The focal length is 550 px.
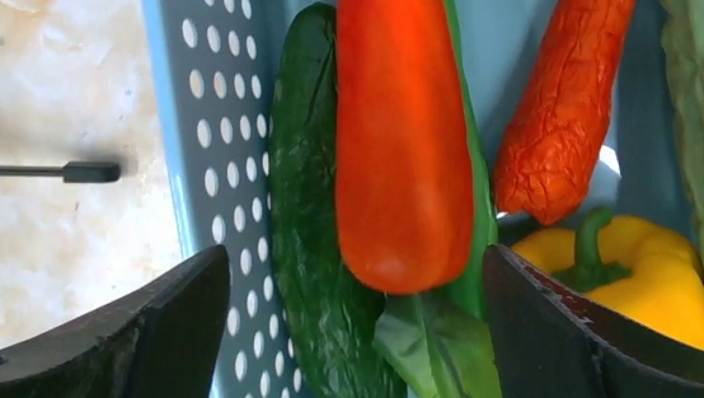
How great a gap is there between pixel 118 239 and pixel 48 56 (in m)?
0.09

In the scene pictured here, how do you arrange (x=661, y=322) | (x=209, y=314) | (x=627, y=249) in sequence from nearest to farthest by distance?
1. (x=209, y=314)
2. (x=661, y=322)
3. (x=627, y=249)

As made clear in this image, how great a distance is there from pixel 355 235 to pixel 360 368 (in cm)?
5.8

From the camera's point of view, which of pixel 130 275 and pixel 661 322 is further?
pixel 130 275

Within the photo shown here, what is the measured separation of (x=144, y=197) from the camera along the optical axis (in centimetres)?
25.3

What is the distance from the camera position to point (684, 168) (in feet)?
0.57

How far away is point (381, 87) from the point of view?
0.17 m

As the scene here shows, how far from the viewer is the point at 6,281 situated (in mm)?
273

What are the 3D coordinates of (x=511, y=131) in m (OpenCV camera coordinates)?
(0.057, -0.024, 0.194)

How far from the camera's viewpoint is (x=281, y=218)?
0.20 meters

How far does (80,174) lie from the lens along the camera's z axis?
0.783ft

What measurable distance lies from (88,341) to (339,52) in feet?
0.40

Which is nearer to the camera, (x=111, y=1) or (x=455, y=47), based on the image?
(x=455, y=47)

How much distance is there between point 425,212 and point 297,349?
78mm

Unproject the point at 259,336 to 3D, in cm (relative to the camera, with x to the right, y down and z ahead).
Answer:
(-3.2, 4.7, 19.3)

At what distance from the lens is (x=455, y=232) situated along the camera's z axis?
0.17m

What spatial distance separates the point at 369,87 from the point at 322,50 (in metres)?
0.04

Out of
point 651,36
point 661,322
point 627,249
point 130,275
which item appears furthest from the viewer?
point 130,275

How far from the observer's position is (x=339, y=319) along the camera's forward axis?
7.78 inches

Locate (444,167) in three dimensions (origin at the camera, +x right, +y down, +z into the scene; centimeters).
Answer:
(2.8, -1.0, 16.5)

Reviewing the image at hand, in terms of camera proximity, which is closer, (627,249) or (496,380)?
(496,380)

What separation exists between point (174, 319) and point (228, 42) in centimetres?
11.0

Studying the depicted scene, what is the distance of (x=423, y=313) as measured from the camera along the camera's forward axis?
0.18 m
